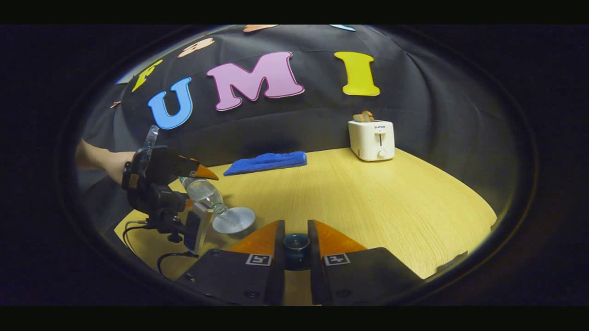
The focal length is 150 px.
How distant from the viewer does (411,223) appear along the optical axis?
0.181 meters

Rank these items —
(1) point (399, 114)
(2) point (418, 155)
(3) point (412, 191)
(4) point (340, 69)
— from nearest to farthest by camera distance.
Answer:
(3) point (412, 191) < (4) point (340, 69) < (1) point (399, 114) < (2) point (418, 155)

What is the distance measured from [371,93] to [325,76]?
0.218 meters

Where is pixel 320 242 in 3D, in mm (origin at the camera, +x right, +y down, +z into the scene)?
(19, 60, 94)

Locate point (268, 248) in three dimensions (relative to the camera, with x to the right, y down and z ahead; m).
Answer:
(-0.018, 0.061, 0.085)

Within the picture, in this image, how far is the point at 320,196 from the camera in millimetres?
339

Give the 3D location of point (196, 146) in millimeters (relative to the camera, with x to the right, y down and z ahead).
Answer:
(-497, -127, 611)

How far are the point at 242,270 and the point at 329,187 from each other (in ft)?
1.100

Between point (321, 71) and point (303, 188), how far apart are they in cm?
51.4

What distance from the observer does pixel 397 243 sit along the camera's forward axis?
0.156 meters

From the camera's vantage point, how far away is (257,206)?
1.109 feet

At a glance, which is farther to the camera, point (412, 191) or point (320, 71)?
point (320, 71)

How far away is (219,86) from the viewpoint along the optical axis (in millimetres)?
470

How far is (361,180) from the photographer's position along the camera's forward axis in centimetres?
36.6

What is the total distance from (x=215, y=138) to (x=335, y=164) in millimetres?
541

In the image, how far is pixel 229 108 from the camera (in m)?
0.529

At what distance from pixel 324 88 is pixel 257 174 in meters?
0.468

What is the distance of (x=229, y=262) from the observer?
5.9 centimetres

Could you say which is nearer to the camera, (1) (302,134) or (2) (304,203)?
(2) (304,203)

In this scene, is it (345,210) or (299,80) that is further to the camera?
(299,80)

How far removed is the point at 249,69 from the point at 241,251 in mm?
656

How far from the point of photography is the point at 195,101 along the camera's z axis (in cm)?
48.8

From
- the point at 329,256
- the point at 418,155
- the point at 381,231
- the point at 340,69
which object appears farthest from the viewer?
the point at 418,155
